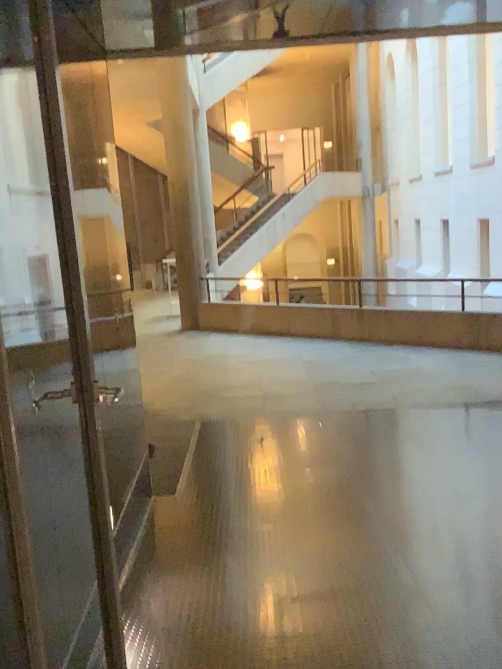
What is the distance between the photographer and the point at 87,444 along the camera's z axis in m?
2.59

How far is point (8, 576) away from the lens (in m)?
2.00

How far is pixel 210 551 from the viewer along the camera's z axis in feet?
14.0

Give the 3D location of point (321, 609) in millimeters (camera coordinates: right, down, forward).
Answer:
(292, 1138, 3534)

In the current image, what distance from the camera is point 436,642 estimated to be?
3159 mm

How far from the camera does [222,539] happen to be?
4426mm

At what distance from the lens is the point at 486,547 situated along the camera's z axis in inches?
158

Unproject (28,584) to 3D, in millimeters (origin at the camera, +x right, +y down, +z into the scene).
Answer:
(-522, 588, 2018)

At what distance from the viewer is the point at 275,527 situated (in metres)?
4.56

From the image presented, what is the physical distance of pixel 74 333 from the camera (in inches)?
102

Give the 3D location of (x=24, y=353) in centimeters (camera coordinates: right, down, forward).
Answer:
(-75, 7, 290)

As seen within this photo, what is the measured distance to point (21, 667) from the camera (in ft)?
6.97
